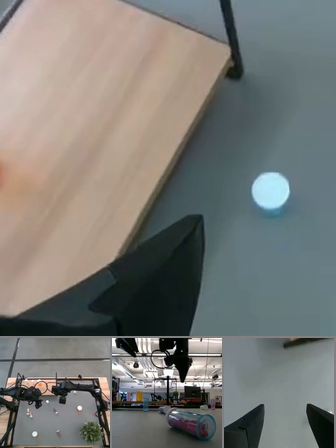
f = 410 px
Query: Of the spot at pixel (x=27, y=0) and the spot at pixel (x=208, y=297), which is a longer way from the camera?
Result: spot at pixel (x=27, y=0)
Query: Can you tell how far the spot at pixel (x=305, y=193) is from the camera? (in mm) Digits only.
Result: 334
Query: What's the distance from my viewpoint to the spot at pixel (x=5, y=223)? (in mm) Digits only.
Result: 348
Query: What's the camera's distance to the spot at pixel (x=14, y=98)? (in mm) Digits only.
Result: 376
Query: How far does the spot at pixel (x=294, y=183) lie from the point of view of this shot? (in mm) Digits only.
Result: 338
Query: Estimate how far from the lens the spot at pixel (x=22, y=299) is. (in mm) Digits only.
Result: 329
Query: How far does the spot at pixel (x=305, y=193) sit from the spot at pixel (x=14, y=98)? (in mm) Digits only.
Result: 255
